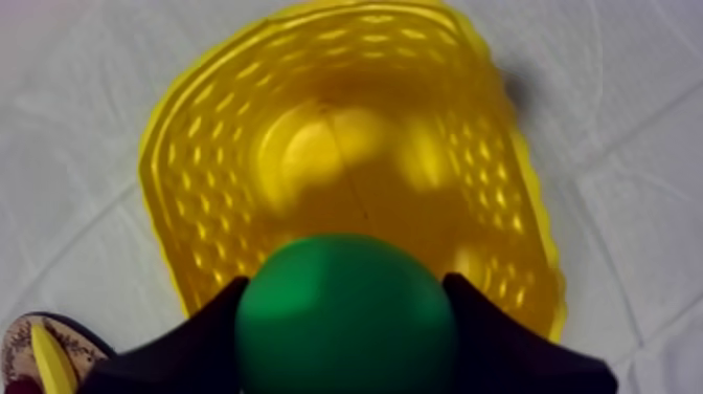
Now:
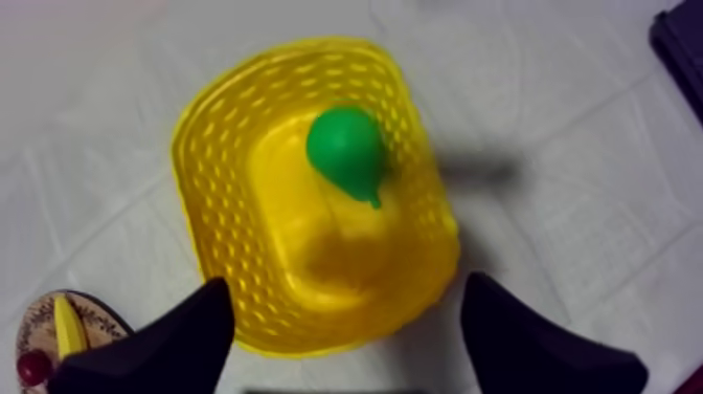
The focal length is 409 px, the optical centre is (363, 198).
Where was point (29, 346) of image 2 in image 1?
[15, 371]
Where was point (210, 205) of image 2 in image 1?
[205, 235]
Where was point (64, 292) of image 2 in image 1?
[41, 316]
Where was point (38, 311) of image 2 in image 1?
[17, 335]
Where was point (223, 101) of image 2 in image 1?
[213, 86]
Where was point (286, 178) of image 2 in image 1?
[304, 179]
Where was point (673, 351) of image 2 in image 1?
out of view
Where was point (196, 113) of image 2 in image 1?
[173, 110]
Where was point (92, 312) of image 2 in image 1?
[76, 342]
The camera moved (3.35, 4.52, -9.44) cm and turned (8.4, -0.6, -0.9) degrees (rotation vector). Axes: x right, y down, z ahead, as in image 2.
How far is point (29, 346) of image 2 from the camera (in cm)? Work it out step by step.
Match in image 1: (15, 371)
Lens distortion: too large to triangulate
Depth by eye ≈ 39.0 cm
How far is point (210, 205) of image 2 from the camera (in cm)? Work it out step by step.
Match in image 1: (205, 235)
Lens distortion: too large to triangulate
Depth by eye ≈ 30.8 cm
